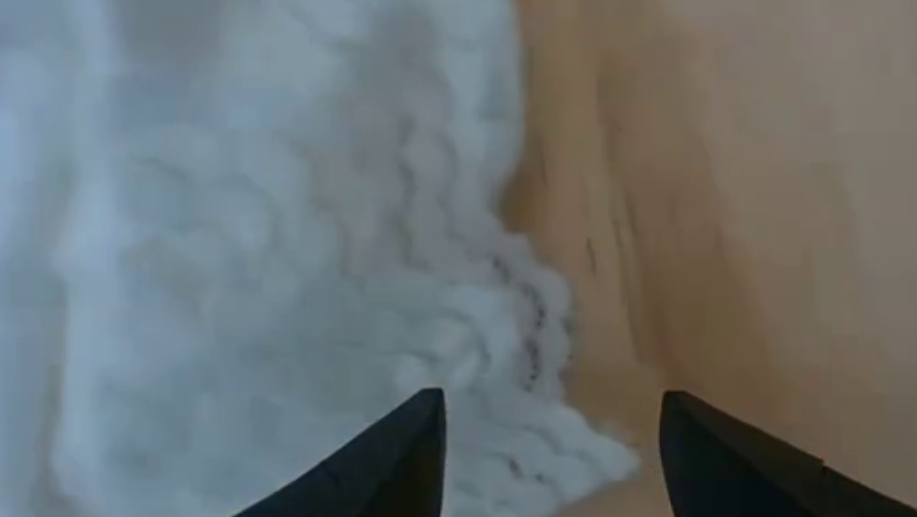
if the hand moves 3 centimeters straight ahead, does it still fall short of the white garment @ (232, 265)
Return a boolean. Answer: true
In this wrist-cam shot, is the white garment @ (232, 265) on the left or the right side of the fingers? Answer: left
